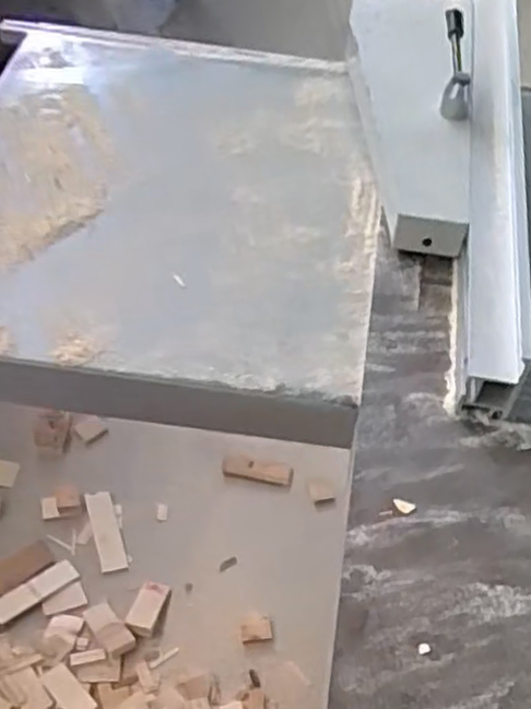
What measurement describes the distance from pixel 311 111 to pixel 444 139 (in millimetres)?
177

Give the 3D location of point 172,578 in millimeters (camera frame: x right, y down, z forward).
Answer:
(-176, 422, 1355)

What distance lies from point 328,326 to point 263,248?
0.12 meters

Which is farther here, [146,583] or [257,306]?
[146,583]

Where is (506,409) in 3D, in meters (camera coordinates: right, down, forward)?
(0.222, 0.053, 0.686)

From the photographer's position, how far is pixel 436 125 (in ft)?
2.95

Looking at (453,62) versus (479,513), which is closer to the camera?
(479,513)

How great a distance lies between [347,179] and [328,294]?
189mm

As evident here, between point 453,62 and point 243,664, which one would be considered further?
point 243,664

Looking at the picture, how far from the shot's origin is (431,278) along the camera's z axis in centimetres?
81.5

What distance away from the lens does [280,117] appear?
97.4cm

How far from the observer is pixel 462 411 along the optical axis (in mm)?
684

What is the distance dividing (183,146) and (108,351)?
12.79 inches

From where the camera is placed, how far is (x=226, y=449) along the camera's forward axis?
1524mm

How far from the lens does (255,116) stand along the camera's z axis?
0.97 m

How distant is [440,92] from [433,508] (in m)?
0.52

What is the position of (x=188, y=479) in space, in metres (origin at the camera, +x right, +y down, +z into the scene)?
(-0.155, 0.256, 1.495)

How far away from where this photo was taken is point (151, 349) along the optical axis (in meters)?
0.72

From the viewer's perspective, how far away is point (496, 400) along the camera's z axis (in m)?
0.68

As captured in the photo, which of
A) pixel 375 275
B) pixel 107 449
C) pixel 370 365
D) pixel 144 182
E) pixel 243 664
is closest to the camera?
pixel 370 365

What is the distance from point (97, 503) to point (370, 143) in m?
0.85

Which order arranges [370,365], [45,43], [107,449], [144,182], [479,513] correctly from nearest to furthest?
[479,513], [370,365], [144,182], [45,43], [107,449]

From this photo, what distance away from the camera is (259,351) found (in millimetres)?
725
